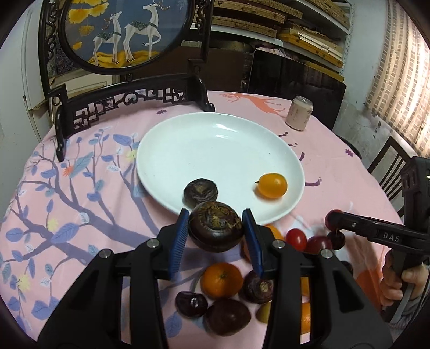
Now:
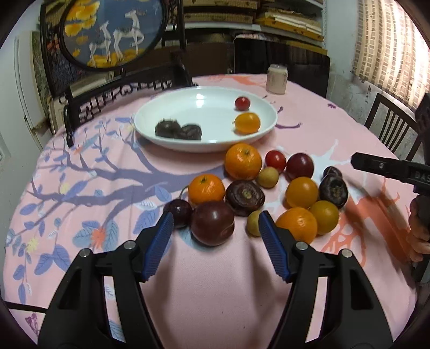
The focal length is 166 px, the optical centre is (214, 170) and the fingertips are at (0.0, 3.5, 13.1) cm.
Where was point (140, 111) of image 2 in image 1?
[145, 138]
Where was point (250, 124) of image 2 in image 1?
[276, 189]
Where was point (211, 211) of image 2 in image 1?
[229, 314]
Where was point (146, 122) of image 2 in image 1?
[150, 158]
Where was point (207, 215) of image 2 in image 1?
[225, 316]
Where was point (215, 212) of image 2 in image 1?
[233, 315]
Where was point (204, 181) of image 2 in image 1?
[223, 277]
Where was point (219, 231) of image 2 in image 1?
[235, 329]
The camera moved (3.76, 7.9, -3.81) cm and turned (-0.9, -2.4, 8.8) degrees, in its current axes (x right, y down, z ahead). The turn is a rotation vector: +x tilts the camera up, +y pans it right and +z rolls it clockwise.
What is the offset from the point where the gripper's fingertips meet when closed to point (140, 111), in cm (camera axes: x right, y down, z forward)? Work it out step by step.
Match in image 1: (145, 138)
Lens distortion: too large to triangulate
Depth: about 27.4 cm
Right of the camera: about -13.9 cm
Down from the camera: about -11.1 cm
Offset = (right, down, depth) - fingertips = (-13.9, -11.1, 27.4) - (0.0, 3.5, 13.1) = (-13.9, -14.6, 14.3) cm
If I closed now, would that point be between the fingertips? no
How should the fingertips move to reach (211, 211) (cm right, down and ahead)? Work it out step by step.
Match in image 1: (229, 314)
Lens distortion: too large to triangulate
Depth: about 13.0 cm
Right of the camera = (x - centre x) * depth / focal length = (211 - 214) * 13.0 / 166 = -0.2 cm
Down from the camera = (y - centre y) * depth / focal length = (211 - 170) * 13.0 / 166 = 3.2 cm
Offset = (right, down, depth) - fingertips = (-0.2, 3.2, 13.0) - (0.0, 3.5, 13.1) = (-0.2, -0.3, -0.1) cm
If I closed now, would that point be between the fingertips? yes
